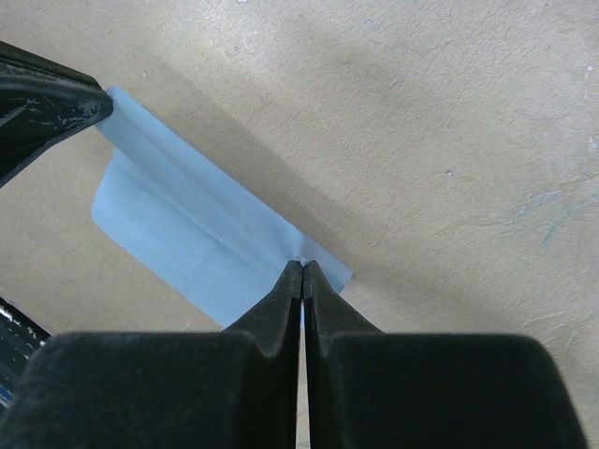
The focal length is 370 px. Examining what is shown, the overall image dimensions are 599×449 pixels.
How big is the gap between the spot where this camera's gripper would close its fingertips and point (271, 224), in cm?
3.4

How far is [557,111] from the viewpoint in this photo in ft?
0.464

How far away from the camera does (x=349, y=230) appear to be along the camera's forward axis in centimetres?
17.4

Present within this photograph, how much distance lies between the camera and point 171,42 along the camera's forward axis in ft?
0.569

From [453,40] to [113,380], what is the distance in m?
0.162

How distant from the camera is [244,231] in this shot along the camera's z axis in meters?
0.180

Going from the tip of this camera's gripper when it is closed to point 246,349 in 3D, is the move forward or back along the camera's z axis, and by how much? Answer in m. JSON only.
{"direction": "back", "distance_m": 0.114}

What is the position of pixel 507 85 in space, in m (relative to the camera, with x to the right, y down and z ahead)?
(0.080, -0.057, 0.144)

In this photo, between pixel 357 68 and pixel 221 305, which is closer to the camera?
pixel 357 68

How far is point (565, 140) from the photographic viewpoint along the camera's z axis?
14.3 cm

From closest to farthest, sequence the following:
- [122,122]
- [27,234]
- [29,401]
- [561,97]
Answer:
1. [29,401]
2. [561,97]
3. [122,122]
4. [27,234]

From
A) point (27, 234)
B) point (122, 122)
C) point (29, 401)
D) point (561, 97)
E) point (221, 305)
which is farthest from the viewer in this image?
point (27, 234)

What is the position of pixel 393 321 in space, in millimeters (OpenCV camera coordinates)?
(43, 45, 180)

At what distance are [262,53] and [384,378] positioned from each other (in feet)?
0.535

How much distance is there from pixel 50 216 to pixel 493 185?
24.2 cm

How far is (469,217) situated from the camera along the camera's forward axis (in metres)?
0.159

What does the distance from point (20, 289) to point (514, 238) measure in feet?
0.963

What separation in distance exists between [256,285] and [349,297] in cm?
4.8

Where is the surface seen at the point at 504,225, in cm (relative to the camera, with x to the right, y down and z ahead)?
(8.5, -0.2, 15.6)

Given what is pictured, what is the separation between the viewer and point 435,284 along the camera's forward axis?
17.0 centimetres

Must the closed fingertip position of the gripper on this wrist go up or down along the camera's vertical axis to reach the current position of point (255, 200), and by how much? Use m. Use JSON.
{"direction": "up", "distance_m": 0.029}

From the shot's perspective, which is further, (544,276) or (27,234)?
(27,234)

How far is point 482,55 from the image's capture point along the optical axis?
14.3cm

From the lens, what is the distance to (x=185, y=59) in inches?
6.83

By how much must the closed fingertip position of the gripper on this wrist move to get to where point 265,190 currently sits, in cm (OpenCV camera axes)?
(-1.9, -3.5, 3.0)

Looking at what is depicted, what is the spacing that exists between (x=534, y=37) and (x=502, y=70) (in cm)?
1.5
